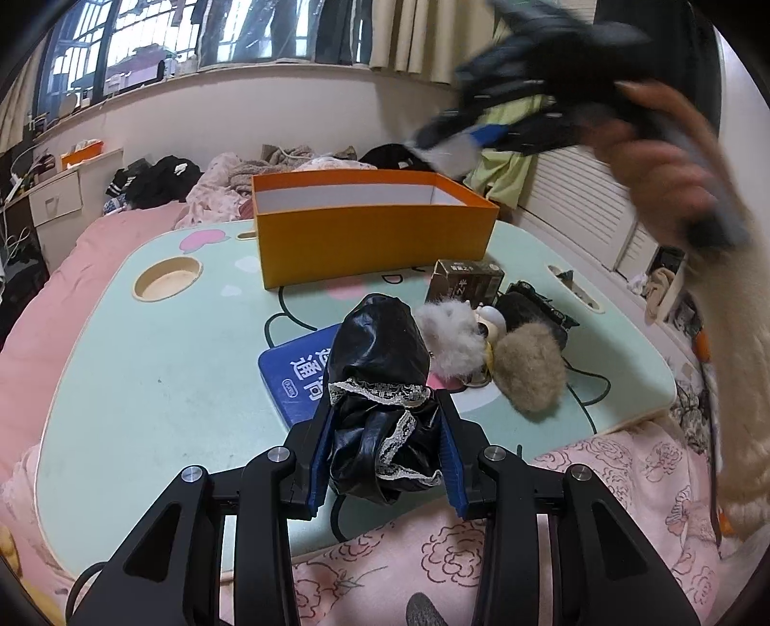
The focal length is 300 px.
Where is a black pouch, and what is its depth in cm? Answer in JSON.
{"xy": [386, 420], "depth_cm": 9.6}
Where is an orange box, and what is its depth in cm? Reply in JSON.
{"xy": [322, 225], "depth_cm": 22.9}
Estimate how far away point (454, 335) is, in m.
0.186
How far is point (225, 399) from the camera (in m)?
0.158
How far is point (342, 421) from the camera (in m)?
0.103
